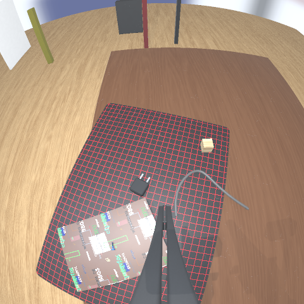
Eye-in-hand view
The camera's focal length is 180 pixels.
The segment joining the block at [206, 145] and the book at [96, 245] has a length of 36.4 cm.
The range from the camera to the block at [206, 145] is 44.6 cm.
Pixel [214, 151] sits 46.8 cm from the camera.
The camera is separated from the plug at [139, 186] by 41.1 cm.
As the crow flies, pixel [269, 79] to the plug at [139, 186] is 74.4 cm.
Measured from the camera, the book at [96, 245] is 33.4 cm away.
